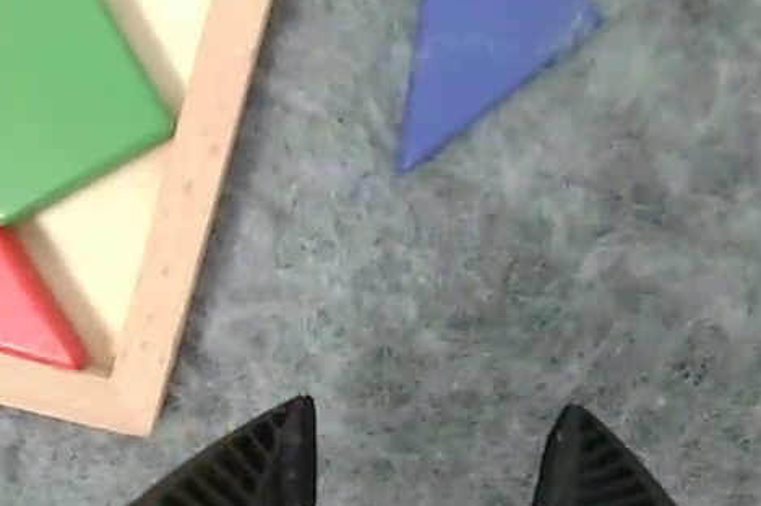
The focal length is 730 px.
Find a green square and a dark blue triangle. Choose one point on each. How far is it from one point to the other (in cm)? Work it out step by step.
Green square: at (26, 78), depth ≈ 13.0 cm
Dark blue triangle: at (490, 12), depth ≈ 14.2 cm
Difference across the image ≈ 8.6 cm
Depth difference = 14.2 - 13.0 = 1.2 cm
Straight-line distance = sqrt(difference across the image^2 + depth difference^2) = sqrt(8.6^2 + 1.2^2) = 8.7 cm
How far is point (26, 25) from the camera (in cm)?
12.9
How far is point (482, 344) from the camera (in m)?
0.157
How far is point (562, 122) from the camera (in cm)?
15.3
